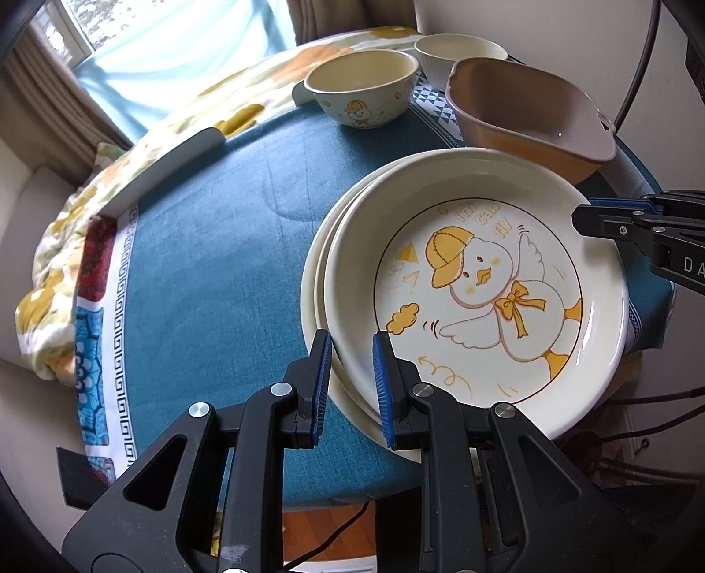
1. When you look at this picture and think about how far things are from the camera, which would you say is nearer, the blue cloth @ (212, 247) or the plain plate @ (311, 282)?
plain plate
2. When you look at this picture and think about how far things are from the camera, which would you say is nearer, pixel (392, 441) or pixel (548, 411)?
pixel (392, 441)
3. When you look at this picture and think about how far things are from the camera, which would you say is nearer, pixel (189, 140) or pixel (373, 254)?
pixel (373, 254)
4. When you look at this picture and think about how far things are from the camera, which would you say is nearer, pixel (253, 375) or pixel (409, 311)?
pixel (409, 311)
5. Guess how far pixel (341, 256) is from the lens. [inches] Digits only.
6
